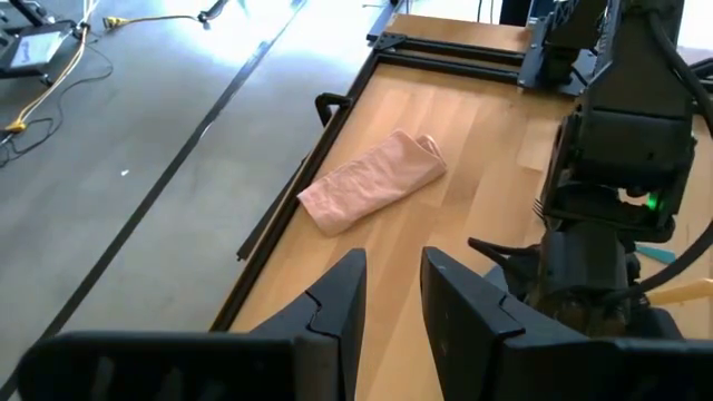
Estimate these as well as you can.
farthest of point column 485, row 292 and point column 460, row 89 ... point column 460, row 89
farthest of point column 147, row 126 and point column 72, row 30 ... point column 72, row 30
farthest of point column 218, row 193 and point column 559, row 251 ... point column 218, row 193
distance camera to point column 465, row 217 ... 60 centimetres
